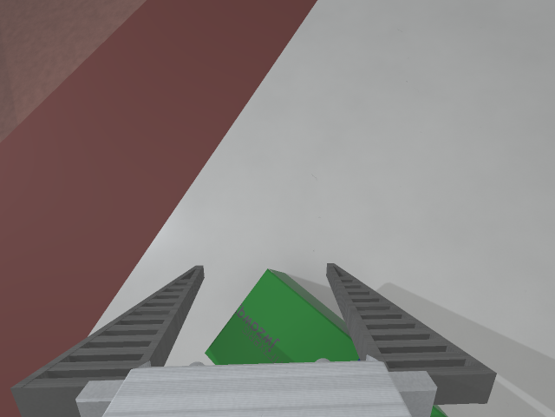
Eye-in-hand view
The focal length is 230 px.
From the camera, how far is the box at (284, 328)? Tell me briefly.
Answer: Roughly 113 millimeters.
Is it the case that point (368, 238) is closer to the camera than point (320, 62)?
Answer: yep
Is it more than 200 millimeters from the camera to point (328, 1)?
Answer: yep
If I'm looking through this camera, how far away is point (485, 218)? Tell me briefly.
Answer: 161 millimeters, roughly.
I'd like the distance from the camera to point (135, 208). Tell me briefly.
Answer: Depth: 222 millimeters.
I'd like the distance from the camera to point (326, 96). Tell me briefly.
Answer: 217 millimeters, roughly.
